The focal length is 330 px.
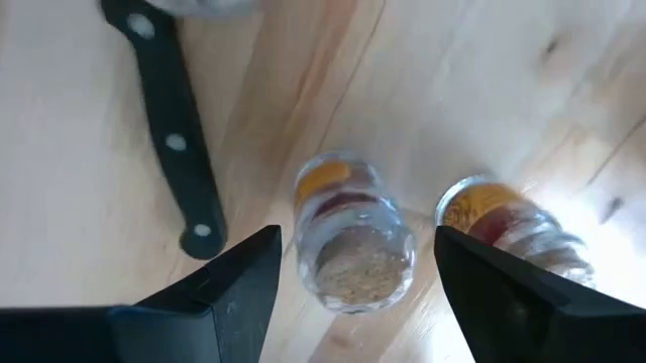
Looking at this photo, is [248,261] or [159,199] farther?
[159,199]

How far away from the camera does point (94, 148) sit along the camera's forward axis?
5.10 inches

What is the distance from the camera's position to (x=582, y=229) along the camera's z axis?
18.1 centimetres

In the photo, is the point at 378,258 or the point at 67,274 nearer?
the point at 378,258

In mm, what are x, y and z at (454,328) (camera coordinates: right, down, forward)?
(80, 92, 205)

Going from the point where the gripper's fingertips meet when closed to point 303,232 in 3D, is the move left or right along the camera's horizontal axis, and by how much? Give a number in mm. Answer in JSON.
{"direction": "left", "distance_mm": 20}

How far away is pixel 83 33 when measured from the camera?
0.11 meters

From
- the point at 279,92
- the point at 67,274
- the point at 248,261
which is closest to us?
the point at 248,261

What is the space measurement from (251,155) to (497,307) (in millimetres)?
104

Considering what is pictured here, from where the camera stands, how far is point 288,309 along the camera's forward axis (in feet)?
0.59

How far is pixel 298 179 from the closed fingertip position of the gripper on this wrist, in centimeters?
4.8

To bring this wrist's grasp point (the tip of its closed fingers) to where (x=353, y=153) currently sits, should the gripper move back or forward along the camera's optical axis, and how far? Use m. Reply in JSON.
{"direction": "forward", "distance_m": 0.035}

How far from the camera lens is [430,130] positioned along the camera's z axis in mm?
144

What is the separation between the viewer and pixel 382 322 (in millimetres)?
194

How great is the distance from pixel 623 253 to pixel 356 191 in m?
0.19

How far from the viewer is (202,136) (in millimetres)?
133

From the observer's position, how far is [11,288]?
0.503 feet

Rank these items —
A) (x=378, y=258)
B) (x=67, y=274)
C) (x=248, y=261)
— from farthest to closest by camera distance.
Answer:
(x=67, y=274) → (x=378, y=258) → (x=248, y=261)

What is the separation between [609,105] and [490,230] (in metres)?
0.09

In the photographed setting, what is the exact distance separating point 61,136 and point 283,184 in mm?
88

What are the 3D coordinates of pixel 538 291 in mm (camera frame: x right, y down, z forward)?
(40, 21, 62)

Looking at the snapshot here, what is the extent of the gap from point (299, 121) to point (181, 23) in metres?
0.06

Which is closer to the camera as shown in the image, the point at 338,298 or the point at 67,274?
the point at 338,298

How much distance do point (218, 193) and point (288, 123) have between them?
0.146 ft

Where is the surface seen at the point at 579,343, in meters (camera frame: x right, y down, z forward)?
(0.040, 0.026, 0.052)

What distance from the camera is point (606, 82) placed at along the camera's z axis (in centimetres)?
14.4

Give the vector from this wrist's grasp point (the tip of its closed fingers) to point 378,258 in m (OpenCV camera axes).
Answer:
(0.005, 0.005, -0.008)
